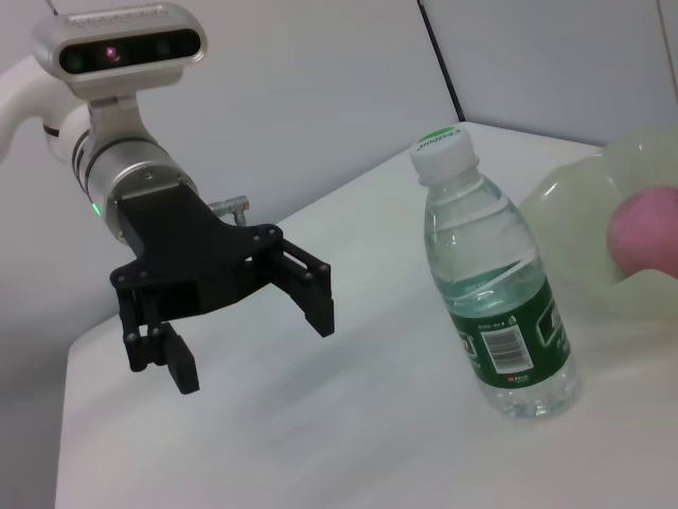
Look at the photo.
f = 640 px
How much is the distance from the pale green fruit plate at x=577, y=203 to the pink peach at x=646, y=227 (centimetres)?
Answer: 10.2 cm
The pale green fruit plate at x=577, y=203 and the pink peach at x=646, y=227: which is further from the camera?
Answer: The pale green fruit plate
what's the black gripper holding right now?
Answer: it isn't holding anything, its fingers are open and empty.
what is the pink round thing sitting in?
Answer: it's in the pale green bowl-like dish on the right.
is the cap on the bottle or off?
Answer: it's on
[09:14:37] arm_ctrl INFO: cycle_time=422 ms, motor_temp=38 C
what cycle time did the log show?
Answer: the log showed a cycle time of 422 ms.
